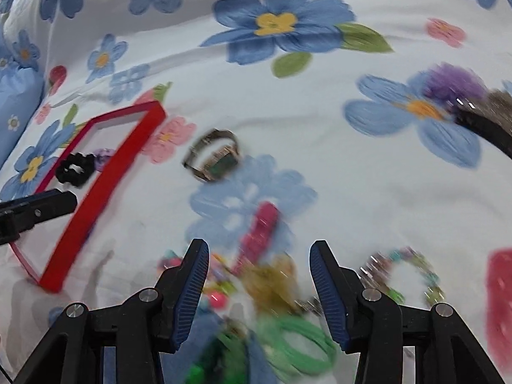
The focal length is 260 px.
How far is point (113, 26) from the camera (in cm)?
48.0
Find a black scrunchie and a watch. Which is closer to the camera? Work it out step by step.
Black scrunchie: pixel (69, 175), depth ≈ 32.9 cm
Watch: pixel (224, 160), depth ≈ 24.2 cm
Compare the depths: 24.2 < 32.9
Closer to the camera: watch
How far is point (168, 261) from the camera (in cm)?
19.9
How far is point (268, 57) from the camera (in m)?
0.359
